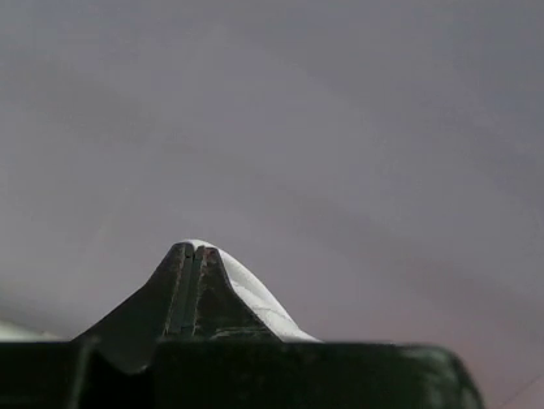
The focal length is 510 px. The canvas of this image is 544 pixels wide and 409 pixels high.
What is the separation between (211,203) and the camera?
0.673 m

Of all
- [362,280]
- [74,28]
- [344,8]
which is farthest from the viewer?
[362,280]

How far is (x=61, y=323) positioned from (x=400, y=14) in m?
0.616

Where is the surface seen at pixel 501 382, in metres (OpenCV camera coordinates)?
(0.412, 0.320, 0.969)

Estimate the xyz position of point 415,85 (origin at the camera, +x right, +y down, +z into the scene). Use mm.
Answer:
(171, -143, 635)

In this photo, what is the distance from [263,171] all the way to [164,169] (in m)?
0.127

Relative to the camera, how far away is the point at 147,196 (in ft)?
2.135

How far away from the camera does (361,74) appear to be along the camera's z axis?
2.022 feet

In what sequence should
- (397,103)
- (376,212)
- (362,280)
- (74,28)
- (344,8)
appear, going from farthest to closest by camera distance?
(362,280) → (376,212) → (397,103) → (344,8) → (74,28)

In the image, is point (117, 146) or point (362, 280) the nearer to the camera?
point (117, 146)

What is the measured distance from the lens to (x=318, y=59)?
59.7 cm

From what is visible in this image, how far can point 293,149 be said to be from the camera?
652mm

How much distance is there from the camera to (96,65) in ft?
1.819

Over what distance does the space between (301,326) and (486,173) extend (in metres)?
0.347

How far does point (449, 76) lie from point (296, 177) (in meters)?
0.220

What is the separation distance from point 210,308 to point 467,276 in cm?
78.8

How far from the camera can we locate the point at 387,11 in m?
0.582

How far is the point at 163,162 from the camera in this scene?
0.630 meters

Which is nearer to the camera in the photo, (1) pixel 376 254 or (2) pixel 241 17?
(2) pixel 241 17

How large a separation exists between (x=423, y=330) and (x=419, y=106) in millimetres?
394

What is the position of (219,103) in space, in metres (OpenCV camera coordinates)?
(-0.063, -0.120, 0.604)

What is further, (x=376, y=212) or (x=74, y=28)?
(x=376, y=212)

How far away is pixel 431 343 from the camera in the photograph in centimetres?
88.3
